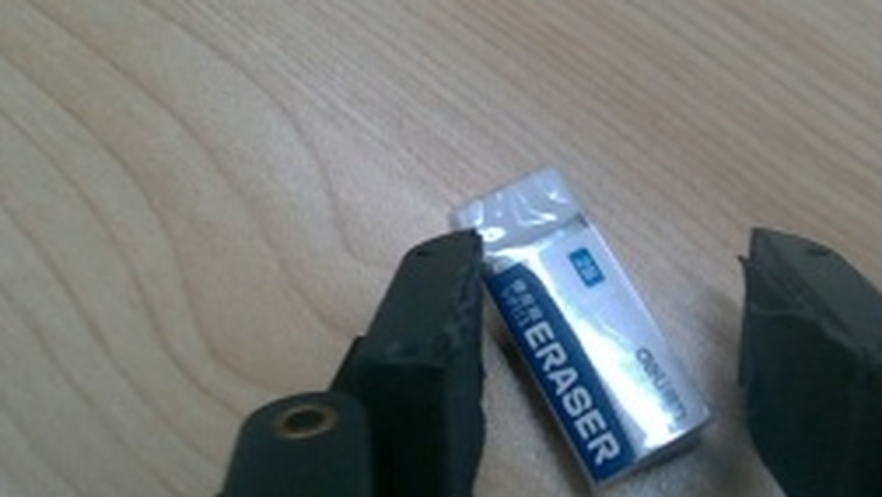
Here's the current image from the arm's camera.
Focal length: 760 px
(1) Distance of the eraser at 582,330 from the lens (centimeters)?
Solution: approx. 10.5 centimeters
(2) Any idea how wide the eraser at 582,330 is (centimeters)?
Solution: approx. 1.9 centimeters
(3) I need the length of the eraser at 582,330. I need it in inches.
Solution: approx. 1.8 inches
